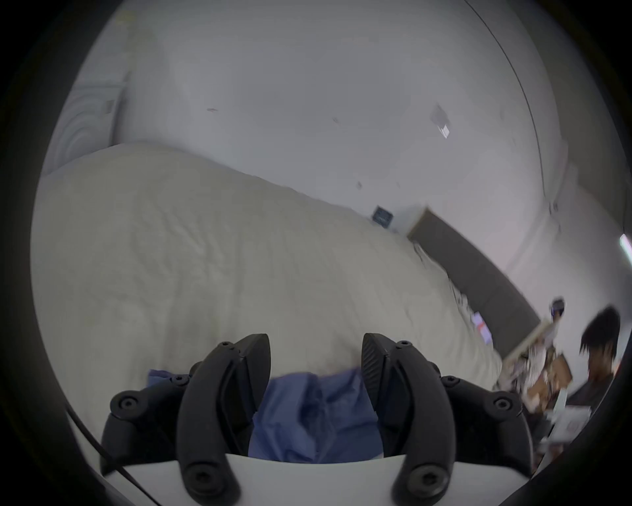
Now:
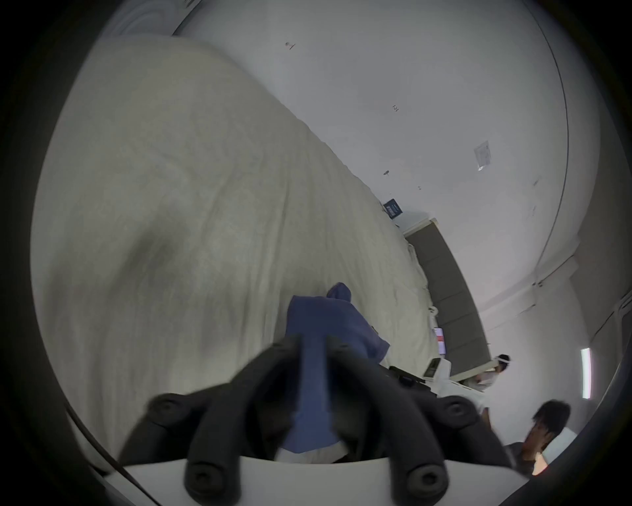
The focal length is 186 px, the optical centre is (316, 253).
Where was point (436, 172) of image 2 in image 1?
[407, 161]
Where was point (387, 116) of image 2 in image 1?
[334, 133]
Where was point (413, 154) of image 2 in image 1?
[376, 156]
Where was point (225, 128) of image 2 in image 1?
[166, 239]
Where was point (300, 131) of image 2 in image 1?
[254, 192]
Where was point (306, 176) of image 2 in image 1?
[264, 242]
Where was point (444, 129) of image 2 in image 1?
[393, 117]
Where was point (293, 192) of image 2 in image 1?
[248, 272]
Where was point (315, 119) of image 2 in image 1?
[270, 168]
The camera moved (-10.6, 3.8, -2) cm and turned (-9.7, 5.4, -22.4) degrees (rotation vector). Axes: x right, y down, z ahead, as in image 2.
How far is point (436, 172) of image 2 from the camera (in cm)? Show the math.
Same point in image 1: (407, 161)
Lens distortion: too large to triangulate
Depth ≈ 109.4 cm
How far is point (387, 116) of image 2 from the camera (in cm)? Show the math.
Same point in image 1: (334, 133)
Lens distortion: too large to triangulate
Depth ≈ 84.0 cm
